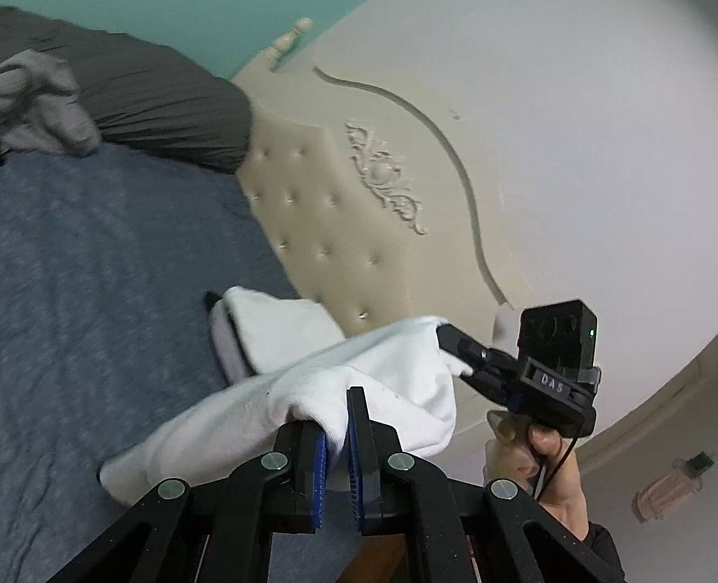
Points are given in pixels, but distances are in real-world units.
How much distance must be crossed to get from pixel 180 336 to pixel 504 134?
872 mm

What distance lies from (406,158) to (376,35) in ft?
1.709

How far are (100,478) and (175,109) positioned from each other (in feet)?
2.791

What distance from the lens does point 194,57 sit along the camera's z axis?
84.6cm

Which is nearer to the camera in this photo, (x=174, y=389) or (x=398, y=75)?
(x=174, y=389)

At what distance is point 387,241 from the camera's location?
815mm

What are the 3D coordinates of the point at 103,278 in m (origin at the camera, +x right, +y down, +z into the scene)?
(-0.452, -0.026, 0.464)

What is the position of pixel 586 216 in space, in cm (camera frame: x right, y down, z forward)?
(55.6, -18.1, 65.6)

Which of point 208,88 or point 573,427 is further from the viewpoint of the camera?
point 208,88

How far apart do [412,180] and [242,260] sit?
1.565 ft

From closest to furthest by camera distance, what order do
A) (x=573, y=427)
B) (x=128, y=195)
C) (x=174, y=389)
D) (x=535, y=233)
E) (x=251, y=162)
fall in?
(x=573, y=427) < (x=174, y=389) < (x=128, y=195) < (x=535, y=233) < (x=251, y=162)

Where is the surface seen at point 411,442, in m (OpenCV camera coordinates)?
(0.024, 0.065, 0.133)

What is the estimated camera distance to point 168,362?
496mm

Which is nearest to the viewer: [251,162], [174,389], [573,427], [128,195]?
[573,427]

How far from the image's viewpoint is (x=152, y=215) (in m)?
0.650

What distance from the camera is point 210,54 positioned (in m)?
0.876

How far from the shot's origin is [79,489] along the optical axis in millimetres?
251

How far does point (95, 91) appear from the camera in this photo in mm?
487

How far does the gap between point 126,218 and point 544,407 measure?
0.781 metres

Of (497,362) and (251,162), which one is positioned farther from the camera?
(251,162)

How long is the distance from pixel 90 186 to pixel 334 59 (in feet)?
2.595

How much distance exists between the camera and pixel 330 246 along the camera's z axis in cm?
87.4

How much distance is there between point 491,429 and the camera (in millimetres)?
709
